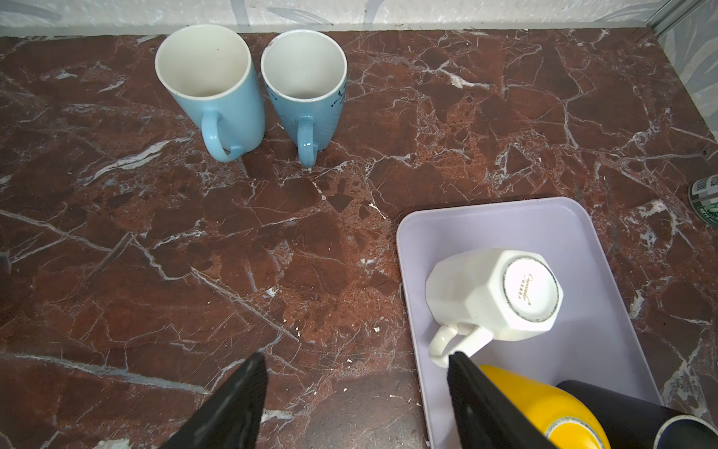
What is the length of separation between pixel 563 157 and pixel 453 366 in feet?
1.39

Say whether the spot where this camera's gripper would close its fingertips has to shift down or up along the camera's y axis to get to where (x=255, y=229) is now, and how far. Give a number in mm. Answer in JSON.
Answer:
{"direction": "up", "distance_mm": 45}

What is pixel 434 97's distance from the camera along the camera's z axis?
382 mm

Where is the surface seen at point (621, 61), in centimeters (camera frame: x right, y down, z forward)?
(47.3, -27.1, 45.1)

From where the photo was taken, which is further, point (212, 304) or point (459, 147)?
point (459, 147)

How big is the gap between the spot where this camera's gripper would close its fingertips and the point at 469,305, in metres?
0.15

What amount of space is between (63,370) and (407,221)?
1.234 ft

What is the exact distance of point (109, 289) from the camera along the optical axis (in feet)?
0.87

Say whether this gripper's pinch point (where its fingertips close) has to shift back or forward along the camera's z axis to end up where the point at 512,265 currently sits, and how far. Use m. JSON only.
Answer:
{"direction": "forward", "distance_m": 0.104}

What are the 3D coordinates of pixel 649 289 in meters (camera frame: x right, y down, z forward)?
(0.386, 0.082, 0.333)

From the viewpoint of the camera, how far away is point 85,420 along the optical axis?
9.18 inches

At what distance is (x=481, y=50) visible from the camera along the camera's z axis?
42.0 cm

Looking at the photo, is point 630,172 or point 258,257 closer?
point 258,257

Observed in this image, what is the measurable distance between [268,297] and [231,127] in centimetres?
17.3

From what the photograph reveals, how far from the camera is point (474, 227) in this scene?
1.069 feet

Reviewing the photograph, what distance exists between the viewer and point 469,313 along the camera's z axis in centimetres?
21.6

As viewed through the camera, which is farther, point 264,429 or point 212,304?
point 212,304

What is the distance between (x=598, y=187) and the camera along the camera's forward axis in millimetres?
370

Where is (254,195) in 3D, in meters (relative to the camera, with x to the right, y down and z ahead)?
(-0.127, -0.032, 0.310)

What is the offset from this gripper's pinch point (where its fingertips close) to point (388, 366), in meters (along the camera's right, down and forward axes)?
(0.034, 0.094, 0.179)

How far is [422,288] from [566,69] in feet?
1.46

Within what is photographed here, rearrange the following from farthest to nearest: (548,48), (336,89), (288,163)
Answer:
(548,48) → (288,163) → (336,89)

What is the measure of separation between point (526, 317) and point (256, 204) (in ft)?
0.95

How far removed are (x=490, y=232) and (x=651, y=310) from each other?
8.97 inches

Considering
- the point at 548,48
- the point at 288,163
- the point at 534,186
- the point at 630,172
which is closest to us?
the point at 288,163

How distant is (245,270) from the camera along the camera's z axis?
284 mm

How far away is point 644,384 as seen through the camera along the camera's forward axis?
290 mm
